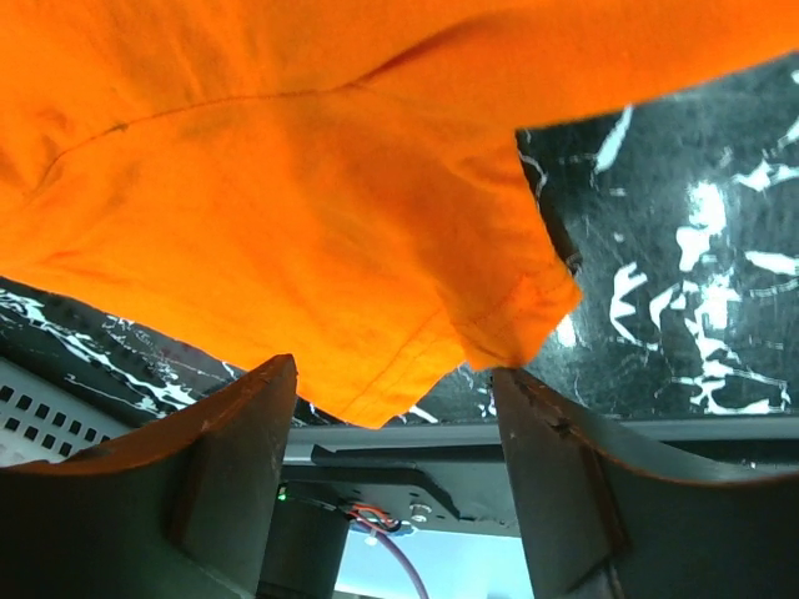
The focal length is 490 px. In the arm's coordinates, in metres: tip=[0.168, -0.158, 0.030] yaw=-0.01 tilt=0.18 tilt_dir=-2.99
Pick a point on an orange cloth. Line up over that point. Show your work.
Orange cloth: pixel (259, 180)
Going straight down, the gripper lands at: (406, 317)
Error right in the picture ≈ -0.040 m
Error up in the picture ≈ 0.051 m
Picture right, in the arm's axes = (cos(yaw), sin(yaw)) = (cos(-0.01), sin(-0.01)) = (1.000, -0.010)
Picture up, in the arm's axes = (-sin(yaw), cos(yaw)) = (0.010, 1.000)
Move = error right × picture right + error up × picture up = -0.040 × (1.000, -0.010) + 0.051 × (0.010, 1.000) = (-0.039, 0.051) m
New position = tip + move = (0.168, -0.158) + (-0.039, 0.051) = (0.129, -0.107) m
Length of the move = √((-0.039)² + 0.051²) = 0.064 m
Lined up before moving (within 0.02 m)? 0.064 ≥ 0.02, so no
